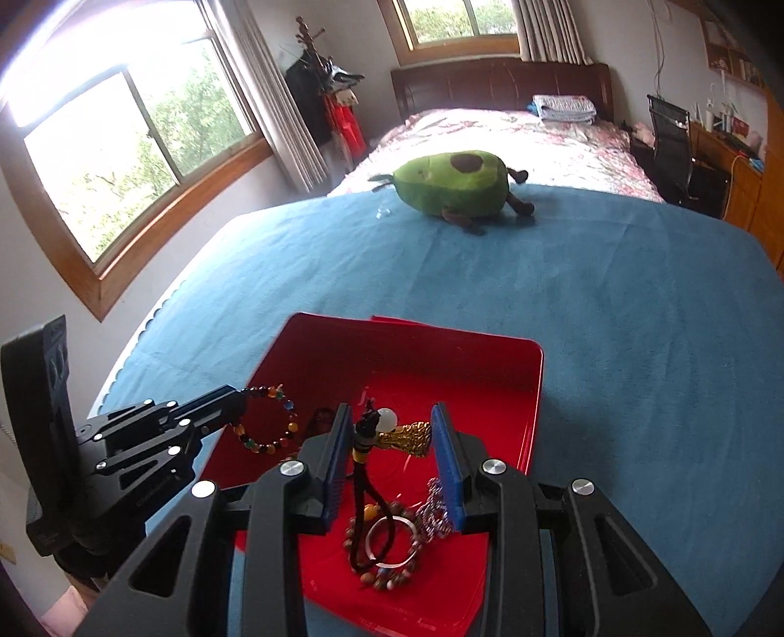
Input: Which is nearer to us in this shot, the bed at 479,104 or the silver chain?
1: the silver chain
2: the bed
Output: 1
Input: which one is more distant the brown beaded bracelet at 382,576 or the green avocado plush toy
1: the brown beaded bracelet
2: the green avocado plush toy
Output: 2
